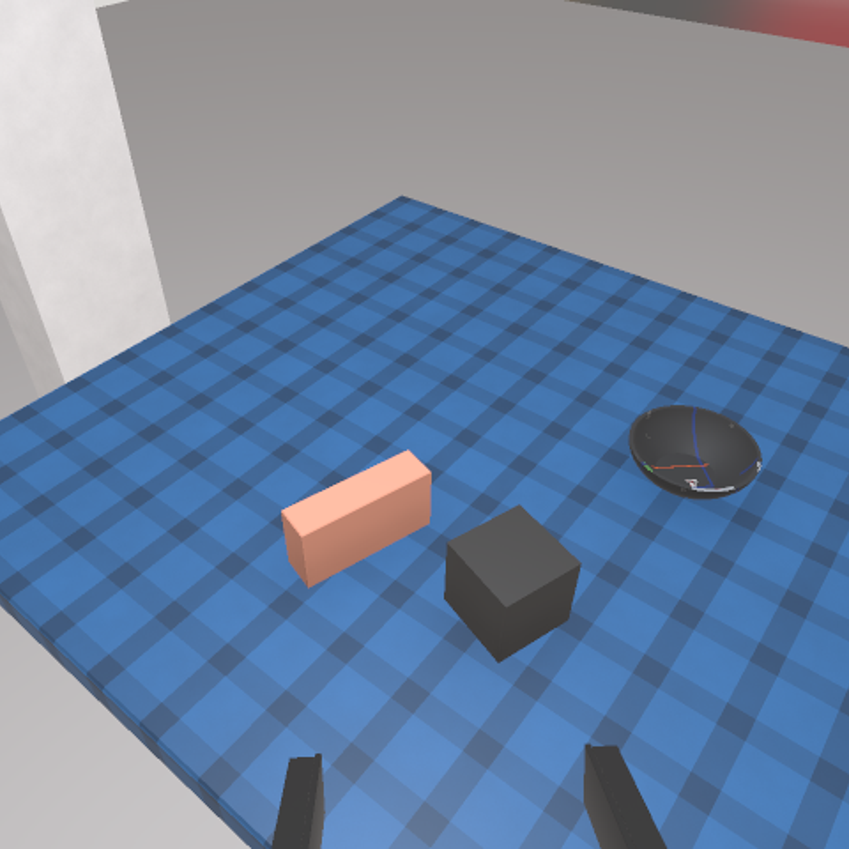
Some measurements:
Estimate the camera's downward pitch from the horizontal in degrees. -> roughly 41°
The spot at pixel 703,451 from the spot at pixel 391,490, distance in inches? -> roughly 9 inches
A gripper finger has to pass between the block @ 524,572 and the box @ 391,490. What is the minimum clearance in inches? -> roughly 2 inches
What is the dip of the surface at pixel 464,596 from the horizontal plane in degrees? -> roughly 90°
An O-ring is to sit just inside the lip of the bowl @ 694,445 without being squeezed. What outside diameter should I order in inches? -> roughly 3 inches
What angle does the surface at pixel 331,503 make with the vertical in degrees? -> roughly 90°
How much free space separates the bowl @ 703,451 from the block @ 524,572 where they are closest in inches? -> roughly 4 inches
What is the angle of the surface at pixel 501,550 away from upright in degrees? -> roughly 90°
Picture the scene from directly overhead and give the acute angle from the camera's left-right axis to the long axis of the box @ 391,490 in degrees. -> roughly 36°
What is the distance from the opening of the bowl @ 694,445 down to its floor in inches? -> roughly 1 inch
